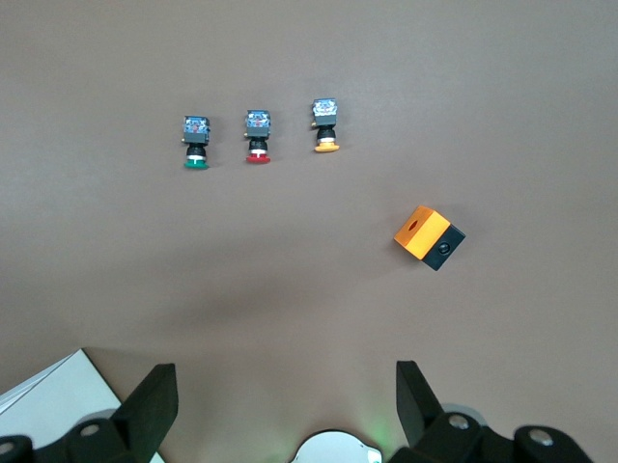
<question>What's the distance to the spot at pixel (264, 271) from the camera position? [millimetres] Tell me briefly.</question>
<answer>The estimated depth of the spot at pixel (264, 271) from the camera is 646 millimetres.</answer>
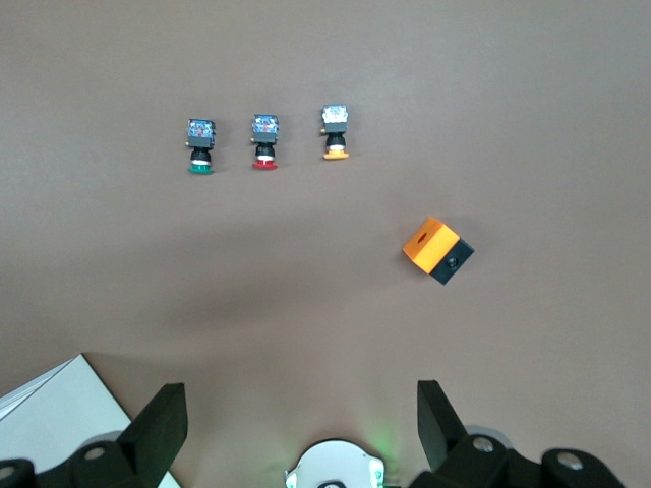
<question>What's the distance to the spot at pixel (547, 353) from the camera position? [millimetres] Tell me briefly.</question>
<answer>The estimated depth of the spot at pixel (547, 353) from the camera is 710 millimetres.</answer>
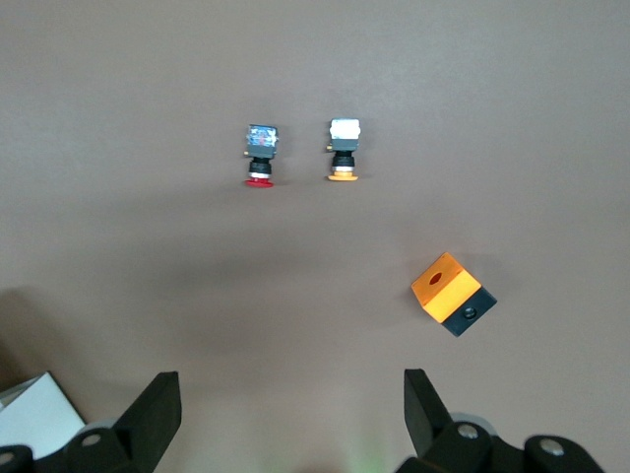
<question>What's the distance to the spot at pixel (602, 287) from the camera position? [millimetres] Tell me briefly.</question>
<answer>The estimated depth of the spot at pixel (602, 287) from the camera is 550 millimetres.</answer>
